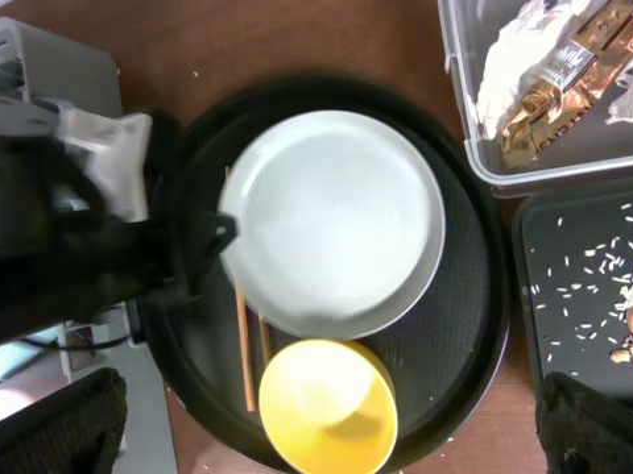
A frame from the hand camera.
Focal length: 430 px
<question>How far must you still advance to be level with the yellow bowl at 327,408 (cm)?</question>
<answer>21.9</answer>
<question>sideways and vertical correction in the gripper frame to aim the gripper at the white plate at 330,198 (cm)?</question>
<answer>0.1 left, then 5.7 down</answer>
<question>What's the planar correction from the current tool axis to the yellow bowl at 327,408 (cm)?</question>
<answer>0.2 left, then 23.6 down</answer>
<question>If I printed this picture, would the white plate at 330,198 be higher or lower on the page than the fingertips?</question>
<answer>higher</answer>
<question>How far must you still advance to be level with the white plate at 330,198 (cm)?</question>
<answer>29.2</answer>
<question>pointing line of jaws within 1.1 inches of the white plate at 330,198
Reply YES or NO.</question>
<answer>NO</answer>
